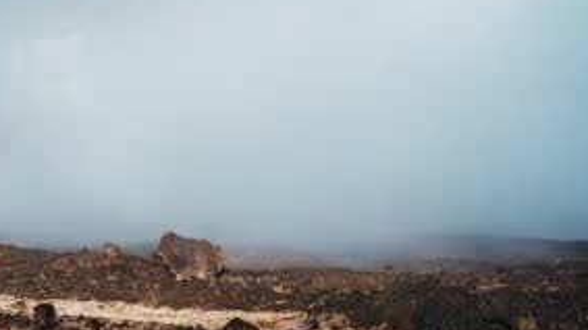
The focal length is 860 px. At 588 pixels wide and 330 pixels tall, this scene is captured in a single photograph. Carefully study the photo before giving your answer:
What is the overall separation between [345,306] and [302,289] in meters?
7.89

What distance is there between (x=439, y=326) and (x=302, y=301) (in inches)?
564

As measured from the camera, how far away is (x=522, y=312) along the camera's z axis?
125 feet

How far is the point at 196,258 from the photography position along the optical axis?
2268 inches

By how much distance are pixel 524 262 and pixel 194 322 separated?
35.7 m

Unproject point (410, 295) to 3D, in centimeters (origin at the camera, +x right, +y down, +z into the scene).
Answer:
(529, 604, 4039)

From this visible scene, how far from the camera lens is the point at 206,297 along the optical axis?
49.7 metres

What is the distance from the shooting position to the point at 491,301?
3893 centimetres

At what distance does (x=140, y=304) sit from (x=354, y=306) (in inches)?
486

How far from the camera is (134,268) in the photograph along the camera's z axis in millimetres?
54710

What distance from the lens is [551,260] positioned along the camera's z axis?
228 feet

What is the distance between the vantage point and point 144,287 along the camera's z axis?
5144 centimetres

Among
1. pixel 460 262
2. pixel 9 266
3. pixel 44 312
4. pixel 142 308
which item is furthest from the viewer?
pixel 460 262

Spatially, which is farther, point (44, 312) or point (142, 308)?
point (142, 308)

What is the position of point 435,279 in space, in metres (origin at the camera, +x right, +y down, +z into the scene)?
(8.38, 6.88, 52.79)

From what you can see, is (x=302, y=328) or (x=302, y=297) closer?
(x=302, y=328)

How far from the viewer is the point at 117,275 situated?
5341 cm

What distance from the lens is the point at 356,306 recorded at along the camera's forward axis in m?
43.8

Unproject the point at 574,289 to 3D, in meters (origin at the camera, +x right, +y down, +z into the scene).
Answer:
(15.25, 6.85, 48.98)

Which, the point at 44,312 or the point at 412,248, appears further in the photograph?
the point at 412,248

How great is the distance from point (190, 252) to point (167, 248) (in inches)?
68.3

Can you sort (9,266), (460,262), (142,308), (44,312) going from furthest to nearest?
1. (460,262)
2. (9,266)
3. (142,308)
4. (44,312)

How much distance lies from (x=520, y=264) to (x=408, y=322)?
32.2 m
